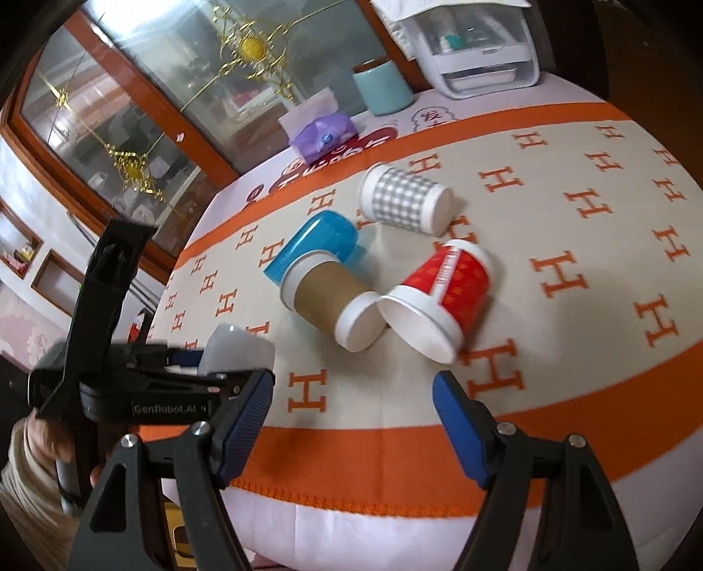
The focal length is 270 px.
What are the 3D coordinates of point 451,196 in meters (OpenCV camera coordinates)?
(0.101, -0.108, 0.247)

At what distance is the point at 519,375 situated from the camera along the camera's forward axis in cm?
17.2

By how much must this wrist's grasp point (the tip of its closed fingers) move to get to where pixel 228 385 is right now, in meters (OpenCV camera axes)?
(-0.078, 0.015, 0.020)

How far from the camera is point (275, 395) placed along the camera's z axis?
27.0 cm

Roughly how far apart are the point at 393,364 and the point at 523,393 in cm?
11.3

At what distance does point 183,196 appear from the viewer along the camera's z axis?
953mm

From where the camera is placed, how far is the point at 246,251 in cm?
45.7

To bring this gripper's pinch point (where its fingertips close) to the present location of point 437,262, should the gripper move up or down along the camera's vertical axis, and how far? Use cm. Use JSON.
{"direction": "up", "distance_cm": 6.6}

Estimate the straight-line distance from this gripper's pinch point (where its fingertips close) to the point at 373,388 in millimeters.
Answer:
105

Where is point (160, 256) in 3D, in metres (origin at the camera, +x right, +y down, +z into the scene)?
(-1.010, -0.240, 1.136)

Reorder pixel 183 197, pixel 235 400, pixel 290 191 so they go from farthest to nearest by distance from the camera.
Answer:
pixel 183 197 → pixel 290 191 → pixel 235 400

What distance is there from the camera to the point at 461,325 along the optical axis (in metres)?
0.170

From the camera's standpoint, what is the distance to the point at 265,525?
0.193m

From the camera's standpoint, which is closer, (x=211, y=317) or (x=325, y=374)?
(x=325, y=374)

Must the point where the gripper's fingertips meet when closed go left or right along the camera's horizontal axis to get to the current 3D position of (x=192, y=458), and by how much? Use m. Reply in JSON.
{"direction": "left", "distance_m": 0.049}

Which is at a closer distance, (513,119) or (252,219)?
(513,119)

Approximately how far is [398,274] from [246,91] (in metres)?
0.722

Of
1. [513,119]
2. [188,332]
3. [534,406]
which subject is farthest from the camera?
[188,332]

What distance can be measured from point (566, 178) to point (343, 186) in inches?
13.17

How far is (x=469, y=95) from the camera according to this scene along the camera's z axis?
1.316 ft

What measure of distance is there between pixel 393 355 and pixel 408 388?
3.4 cm

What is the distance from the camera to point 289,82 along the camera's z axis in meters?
0.541

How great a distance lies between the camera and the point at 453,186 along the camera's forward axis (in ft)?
0.979

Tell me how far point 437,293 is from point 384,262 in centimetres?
12.8

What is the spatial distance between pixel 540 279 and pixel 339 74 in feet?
2.328

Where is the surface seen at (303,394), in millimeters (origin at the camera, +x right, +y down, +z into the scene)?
(-49, 91, 254)
